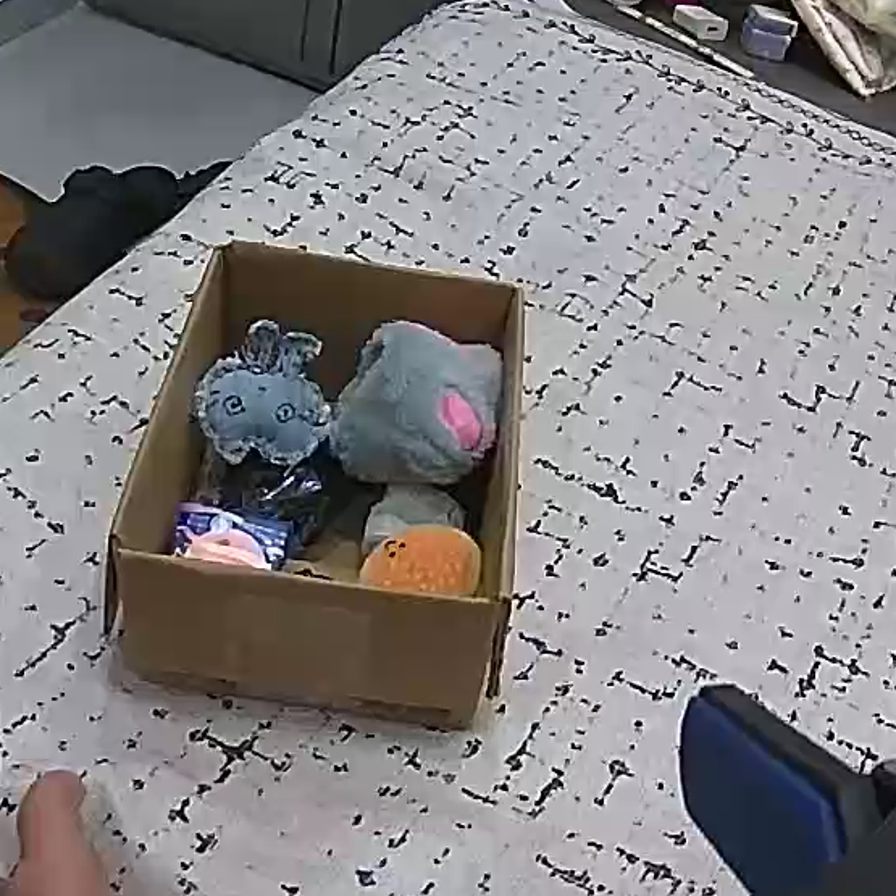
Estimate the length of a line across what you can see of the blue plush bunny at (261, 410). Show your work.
True size ≈ 7.1 cm
Edges: (257, 466), (269, 320)
Size in pixels = sqrt((269 - 257)^2 + (466 - 320)^2) = 146 px
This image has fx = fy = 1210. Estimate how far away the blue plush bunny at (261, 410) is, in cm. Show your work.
Distance from the camera = focal length * true size / size in pixels = 1210 * 7.1 / 146 = 58.8 cm
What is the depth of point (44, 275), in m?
1.369
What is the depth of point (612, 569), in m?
0.586
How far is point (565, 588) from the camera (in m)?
0.575
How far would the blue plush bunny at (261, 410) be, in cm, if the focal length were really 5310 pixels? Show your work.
Distance from the camera = focal length * true size / size in pixels = 5310 * 7.1 / 146 = 258.2 cm
